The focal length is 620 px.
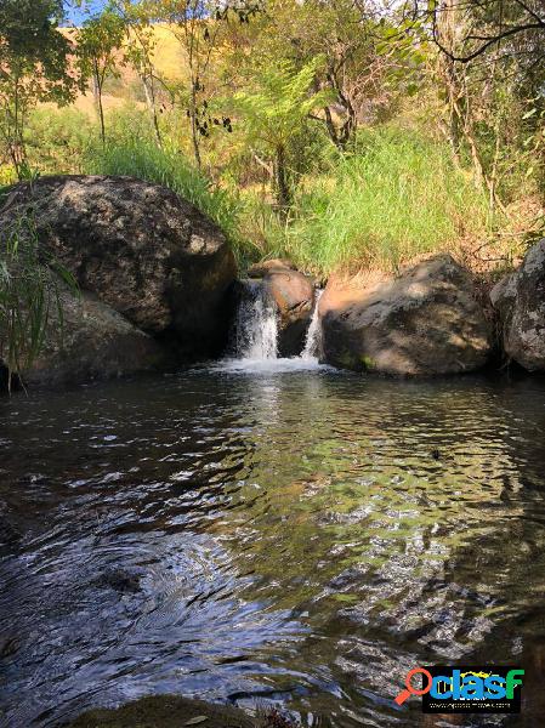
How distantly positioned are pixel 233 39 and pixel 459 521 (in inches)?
629

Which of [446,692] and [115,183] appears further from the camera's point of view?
[115,183]

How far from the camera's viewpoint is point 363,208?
8266 millimetres

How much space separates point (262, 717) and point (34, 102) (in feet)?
51.8

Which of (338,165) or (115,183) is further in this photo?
(338,165)

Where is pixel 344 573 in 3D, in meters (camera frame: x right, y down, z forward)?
(0.29, 0.85, 2.53)

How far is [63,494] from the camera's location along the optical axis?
11.6ft

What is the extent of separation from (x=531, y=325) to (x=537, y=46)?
14.6 feet

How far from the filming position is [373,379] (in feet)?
23.0

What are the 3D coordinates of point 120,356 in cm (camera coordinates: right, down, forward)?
(-184, -10, 755)

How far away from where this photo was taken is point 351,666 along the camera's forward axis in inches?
76.0

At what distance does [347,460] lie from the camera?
4023mm

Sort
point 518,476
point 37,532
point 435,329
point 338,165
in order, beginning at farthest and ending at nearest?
point 338,165
point 435,329
point 518,476
point 37,532

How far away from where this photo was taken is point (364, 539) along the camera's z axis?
283cm

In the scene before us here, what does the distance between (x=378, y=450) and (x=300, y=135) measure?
9.55m

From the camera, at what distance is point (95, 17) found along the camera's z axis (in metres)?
12.6

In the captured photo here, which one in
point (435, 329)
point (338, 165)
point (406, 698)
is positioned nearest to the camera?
point (406, 698)

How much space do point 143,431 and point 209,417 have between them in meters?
0.63

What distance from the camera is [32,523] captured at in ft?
10.3

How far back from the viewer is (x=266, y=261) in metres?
9.80

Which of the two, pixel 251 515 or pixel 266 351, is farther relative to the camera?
pixel 266 351

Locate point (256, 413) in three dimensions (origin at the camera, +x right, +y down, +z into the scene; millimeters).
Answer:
(-139, 432, 5457)

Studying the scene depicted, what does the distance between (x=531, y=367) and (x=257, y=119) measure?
6.98 meters
